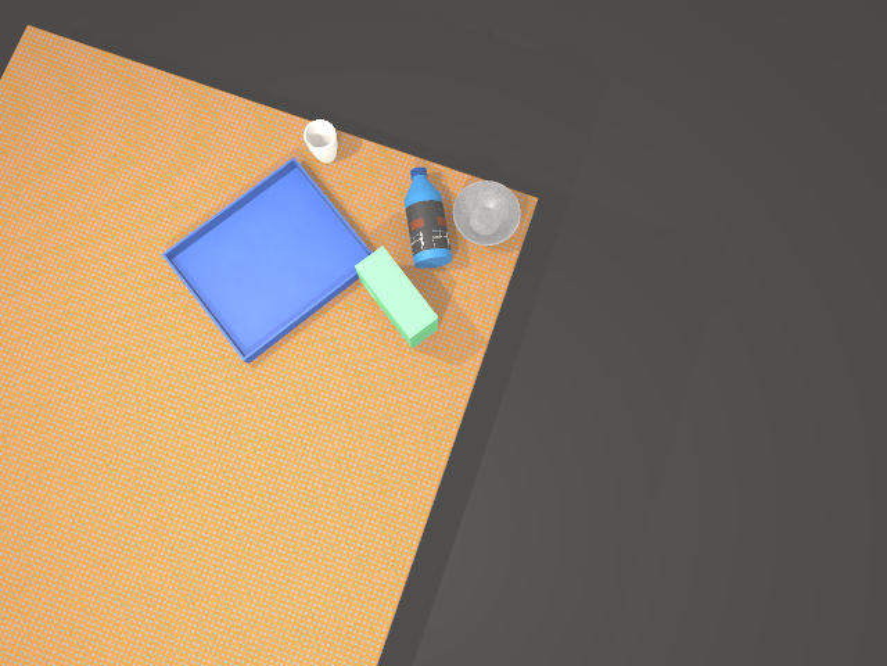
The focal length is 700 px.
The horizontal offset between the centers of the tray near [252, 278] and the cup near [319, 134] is 21.9 centimetres.
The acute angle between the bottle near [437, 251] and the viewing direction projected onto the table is 14 degrees.
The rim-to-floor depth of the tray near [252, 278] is 3.1 centimetres.
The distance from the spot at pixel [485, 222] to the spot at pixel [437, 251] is 12.9 centimetres.
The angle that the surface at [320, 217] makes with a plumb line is 90 degrees.
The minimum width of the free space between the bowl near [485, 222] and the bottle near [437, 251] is 1.4 centimetres.
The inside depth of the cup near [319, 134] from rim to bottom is 7.5 centimetres.
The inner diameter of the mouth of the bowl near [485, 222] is 11.3 centimetres.
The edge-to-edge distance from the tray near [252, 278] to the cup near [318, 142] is 2.9 centimetres.
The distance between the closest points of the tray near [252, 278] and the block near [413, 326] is 0.9 centimetres.
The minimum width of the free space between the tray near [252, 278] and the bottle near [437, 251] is 6.1 centimetres.
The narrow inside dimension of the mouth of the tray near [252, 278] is 22.7 centimetres.
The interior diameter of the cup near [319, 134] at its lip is 4.8 centimetres.
